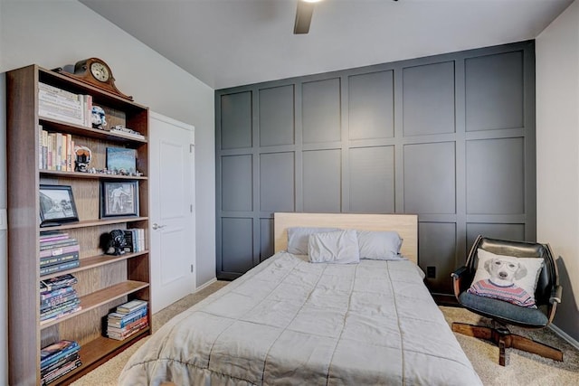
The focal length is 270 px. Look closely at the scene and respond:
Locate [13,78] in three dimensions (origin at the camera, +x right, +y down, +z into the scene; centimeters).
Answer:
(-170, -71, 164)

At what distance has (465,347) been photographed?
2131mm

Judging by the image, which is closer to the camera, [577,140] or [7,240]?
[7,240]

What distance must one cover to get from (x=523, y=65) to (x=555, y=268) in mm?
2007

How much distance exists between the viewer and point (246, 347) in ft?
4.08

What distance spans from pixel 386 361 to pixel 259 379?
55 centimetres

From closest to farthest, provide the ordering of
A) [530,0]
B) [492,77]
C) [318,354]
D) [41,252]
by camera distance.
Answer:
[318,354] < [41,252] < [530,0] < [492,77]

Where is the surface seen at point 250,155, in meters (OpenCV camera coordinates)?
(-0.55, -0.52, 3.74)

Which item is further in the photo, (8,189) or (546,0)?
(546,0)

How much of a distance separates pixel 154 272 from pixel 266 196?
5.30 ft

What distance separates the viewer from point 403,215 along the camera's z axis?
3.08m

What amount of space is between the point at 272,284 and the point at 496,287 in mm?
1773

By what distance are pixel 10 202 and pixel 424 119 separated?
3658 mm

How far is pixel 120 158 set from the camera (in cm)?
231

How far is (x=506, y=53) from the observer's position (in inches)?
109

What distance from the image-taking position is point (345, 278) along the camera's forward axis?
2.18m

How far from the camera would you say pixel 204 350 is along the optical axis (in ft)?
4.21

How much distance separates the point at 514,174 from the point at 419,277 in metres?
1.61

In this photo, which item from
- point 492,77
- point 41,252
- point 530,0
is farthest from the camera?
point 492,77

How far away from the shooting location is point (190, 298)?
3.19 metres

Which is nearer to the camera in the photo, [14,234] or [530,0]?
[14,234]

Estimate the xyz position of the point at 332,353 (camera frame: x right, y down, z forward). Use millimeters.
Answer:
(189, 704, 1174)

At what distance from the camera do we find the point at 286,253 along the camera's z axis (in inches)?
121
